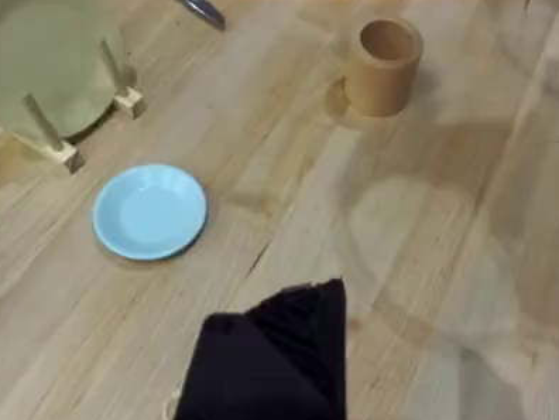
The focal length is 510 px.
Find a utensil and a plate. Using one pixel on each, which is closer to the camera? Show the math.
Utensil: pixel (208, 16), depth ≈ 46.4 cm
Plate: pixel (148, 215), depth ≈ 37.4 cm
Depths: 37.4 < 46.4
Answer: plate
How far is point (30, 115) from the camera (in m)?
0.342
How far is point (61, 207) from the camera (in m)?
0.374
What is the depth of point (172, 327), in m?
0.345
